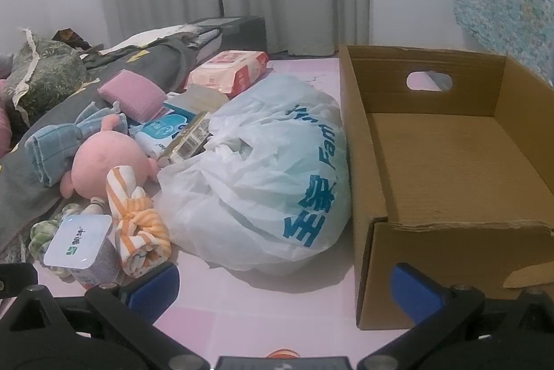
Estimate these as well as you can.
the white plastic bag real width	18.7 cm
the cardboard box or the white plastic bag in front	the white plastic bag
